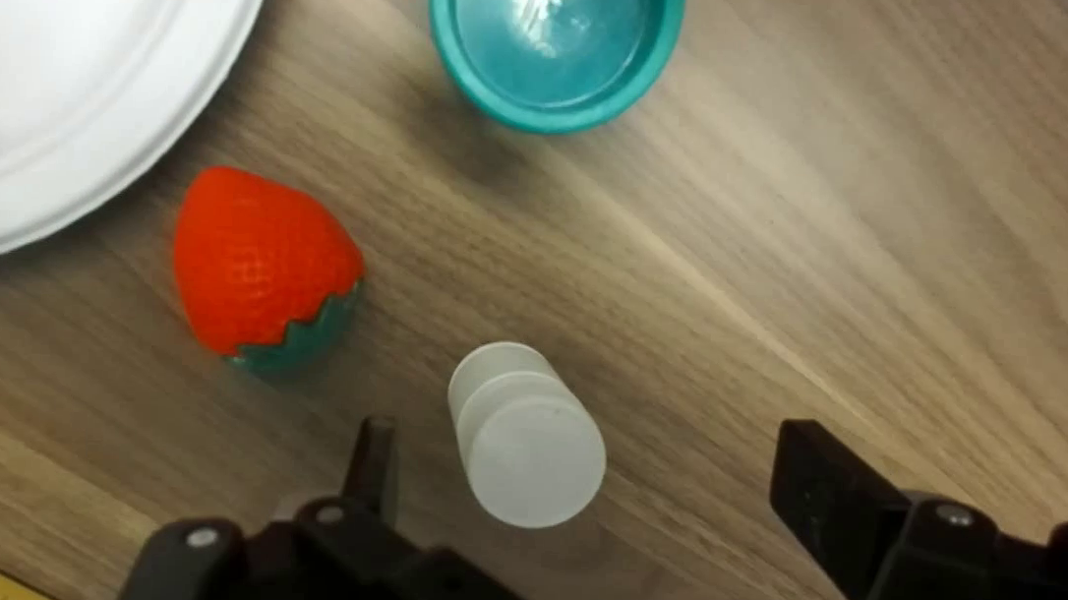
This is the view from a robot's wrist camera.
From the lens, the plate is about 18.5cm away.
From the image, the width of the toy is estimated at 4.5cm.
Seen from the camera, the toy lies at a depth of 16.3cm.
